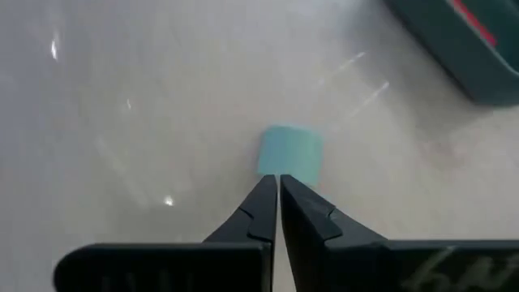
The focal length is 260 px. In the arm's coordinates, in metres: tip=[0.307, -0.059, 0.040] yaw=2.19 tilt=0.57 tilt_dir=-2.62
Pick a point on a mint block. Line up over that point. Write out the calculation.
Mint block: at (290, 152)
Going straight down, the gripper lands at: (269, 191)
Gap right in the image ~ 0.012 m
Gap up in the image ~ 0.023 m
Image right, in the arm's axes = (cos(yaw), sin(yaw)) = (cos(2.19), sin(2.19)) = (-0.580, 0.814)
Image up, in the arm's axes = (-sin(yaw), cos(yaw)) = (-0.814, -0.580)
Move = gap right * image right + gap up * image up = 0.012 * (-0.580, 0.814) + 0.023 * (-0.814, -0.580) = (-0.026, -0.004) m
Target = tip + move = (0.307, -0.059) + (-0.026, -0.004) = (0.281, -0.063) m
Length of the move = sqrt((-0.026)**2 + (-0.004)**2) = 0.026 m
Lined up before the move (within 0.02 m)? 0.026 >= 0.02, so no
